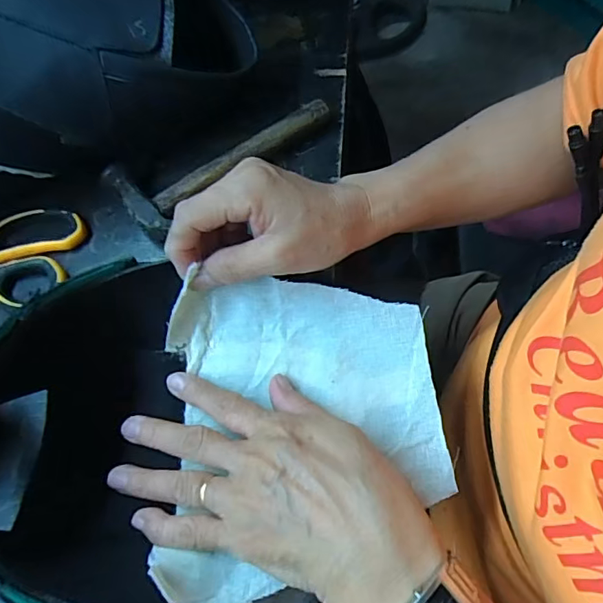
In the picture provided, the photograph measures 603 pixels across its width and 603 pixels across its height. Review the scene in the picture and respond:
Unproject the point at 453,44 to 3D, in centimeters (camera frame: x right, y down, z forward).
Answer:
(48.6, -81.5, 144.2)

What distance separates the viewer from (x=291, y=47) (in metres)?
0.48

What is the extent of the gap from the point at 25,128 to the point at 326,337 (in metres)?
0.25

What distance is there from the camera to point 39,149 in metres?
0.37

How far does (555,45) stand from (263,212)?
153.4cm

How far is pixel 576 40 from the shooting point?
1.35 meters

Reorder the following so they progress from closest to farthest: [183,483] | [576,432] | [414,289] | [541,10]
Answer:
[576,432] → [183,483] → [414,289] → [541,10]

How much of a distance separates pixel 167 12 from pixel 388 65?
1.26m

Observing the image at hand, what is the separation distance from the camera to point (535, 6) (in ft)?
4.64

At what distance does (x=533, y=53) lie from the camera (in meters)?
1.38

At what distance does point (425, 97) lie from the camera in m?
1.42

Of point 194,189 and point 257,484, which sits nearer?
point 257,484

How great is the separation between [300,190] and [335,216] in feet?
0.09

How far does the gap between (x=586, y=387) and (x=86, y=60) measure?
370 mm

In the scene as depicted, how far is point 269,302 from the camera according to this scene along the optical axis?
1.068 feet

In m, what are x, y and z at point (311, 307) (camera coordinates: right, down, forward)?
(0.009, 0.003, 0.322)

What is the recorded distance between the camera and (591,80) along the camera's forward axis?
0.27 metres

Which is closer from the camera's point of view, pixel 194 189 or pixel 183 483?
pixel 183 483

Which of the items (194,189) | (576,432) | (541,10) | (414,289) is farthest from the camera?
(541,10)

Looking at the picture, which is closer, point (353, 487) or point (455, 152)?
point (353, 487)

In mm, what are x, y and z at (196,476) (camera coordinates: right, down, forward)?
(-54, 94, 275)

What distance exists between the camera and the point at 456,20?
1.47 meters

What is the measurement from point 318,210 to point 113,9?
213 mm
